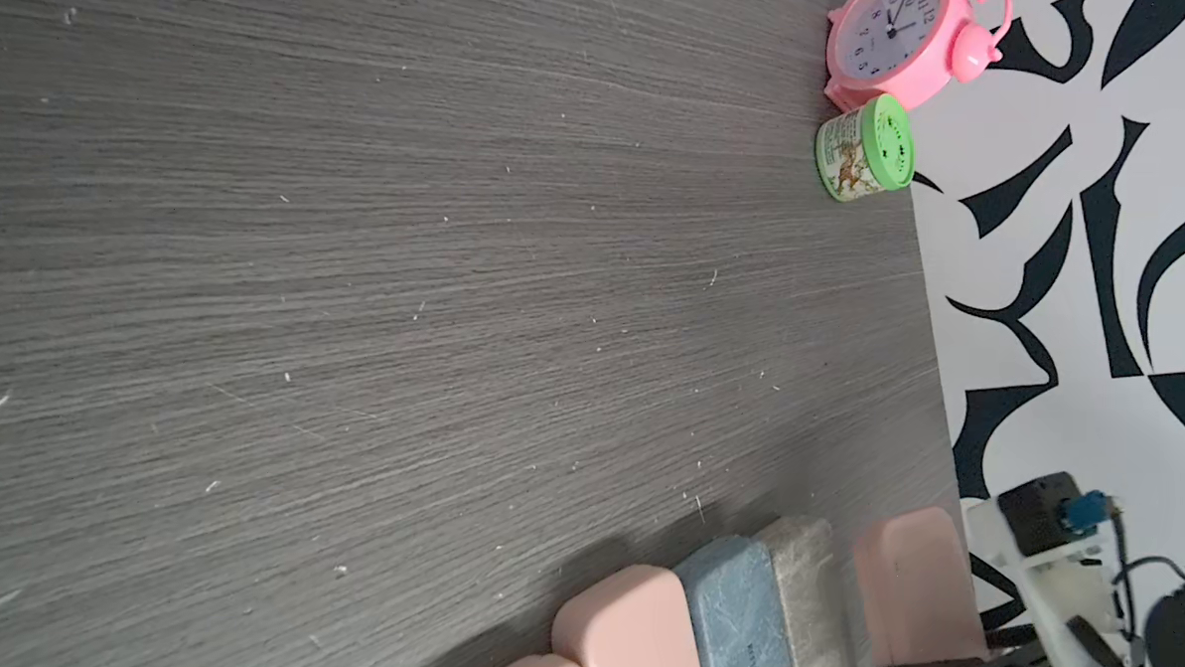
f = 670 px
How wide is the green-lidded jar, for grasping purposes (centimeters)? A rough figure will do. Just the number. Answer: 8
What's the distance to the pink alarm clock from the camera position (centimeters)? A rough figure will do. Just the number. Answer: 52
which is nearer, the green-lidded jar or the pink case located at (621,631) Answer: pink case
